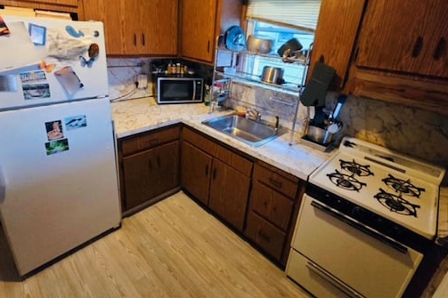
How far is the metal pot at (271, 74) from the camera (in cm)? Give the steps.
Edge pixels: (261, 75), (283, 75)
Actual size ~ 18.1 cm
Apparent size = 283 - 261 = 22 px
Focal length ~ 230 px
Depth = focal length * actual size / apparent size = 230 * 18.1 / 22 = 189.2 cm
